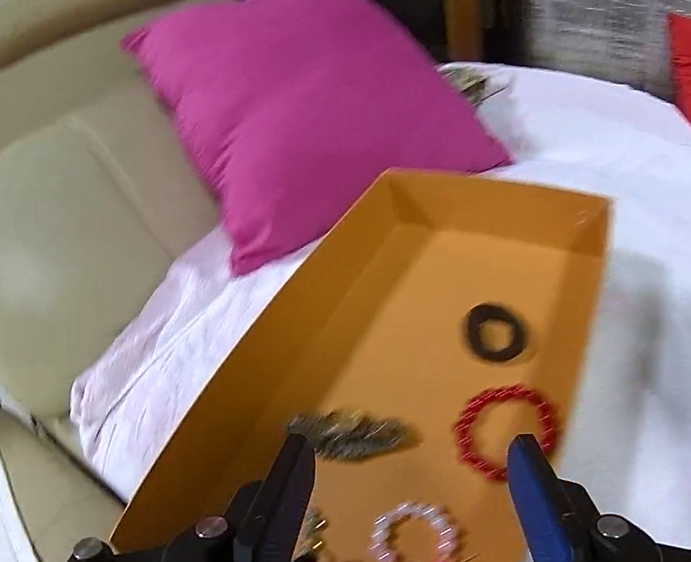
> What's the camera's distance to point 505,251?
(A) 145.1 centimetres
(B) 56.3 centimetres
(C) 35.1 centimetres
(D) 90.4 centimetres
C
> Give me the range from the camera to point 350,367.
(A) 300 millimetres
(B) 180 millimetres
A
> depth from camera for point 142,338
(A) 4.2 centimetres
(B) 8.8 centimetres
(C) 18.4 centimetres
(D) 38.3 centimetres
D
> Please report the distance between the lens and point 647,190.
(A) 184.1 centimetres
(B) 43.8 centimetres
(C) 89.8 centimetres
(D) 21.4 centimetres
B
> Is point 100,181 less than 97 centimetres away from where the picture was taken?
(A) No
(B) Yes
B
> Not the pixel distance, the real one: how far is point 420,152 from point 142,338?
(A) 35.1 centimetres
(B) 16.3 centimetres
A
